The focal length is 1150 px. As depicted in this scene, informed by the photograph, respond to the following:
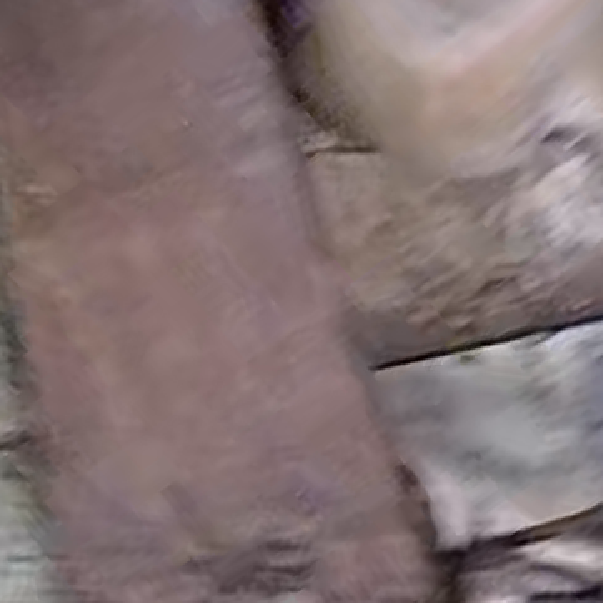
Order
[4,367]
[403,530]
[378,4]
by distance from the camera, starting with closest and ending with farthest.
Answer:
[403,530] → [378,4] → [4,367]

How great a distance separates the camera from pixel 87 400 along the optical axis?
279mm

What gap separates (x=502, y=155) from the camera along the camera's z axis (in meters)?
0.42

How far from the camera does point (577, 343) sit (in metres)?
0.41

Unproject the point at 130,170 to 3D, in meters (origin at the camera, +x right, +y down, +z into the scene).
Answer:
(-0.044, -0.034, 0.304)

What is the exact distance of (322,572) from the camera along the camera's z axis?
0.810 feet

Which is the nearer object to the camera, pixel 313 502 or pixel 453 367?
pixel 313 502

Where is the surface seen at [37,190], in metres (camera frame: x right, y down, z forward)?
(-0.069, -0.029, 0.307)

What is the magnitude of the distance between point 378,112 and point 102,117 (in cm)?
10.3

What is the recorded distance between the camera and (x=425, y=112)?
38.2 cm

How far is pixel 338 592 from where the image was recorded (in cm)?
24.4

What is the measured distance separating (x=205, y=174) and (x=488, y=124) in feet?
0.46

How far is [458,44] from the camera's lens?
376 mm

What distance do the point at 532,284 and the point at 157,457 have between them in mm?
200

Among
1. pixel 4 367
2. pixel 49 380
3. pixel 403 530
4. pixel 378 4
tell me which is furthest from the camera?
pixel 4 367

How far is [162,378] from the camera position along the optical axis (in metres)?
0.28

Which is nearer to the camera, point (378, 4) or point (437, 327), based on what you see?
point (378, 4)

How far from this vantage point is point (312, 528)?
0.25 metres

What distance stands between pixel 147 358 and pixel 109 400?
0.045ft

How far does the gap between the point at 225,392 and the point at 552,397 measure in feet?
0.54

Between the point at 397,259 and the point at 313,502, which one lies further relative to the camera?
the point at 397,259

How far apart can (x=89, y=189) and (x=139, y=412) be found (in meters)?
0.06

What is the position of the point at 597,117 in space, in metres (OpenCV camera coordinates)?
(0.113, -0.070, 0.447)
